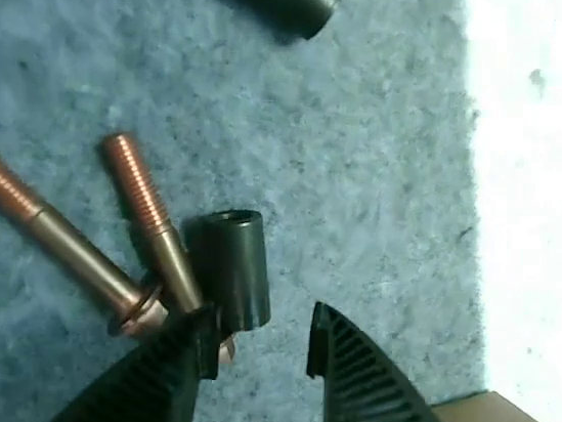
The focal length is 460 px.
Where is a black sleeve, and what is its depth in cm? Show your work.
Location: (233, 262)
Edge pixels: (219, 212), (246, 330)
Apparent size = √((246 − 219)² + (330 − 212)²) = 121 px
True size ≈ 3.6 cm
Depth = focal length × true size ÷ apparent size = 460 × 3.6 ÷ 121 = 13.7 cm
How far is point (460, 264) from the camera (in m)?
0.18
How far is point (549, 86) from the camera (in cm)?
17.3
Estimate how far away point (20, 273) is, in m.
0.13
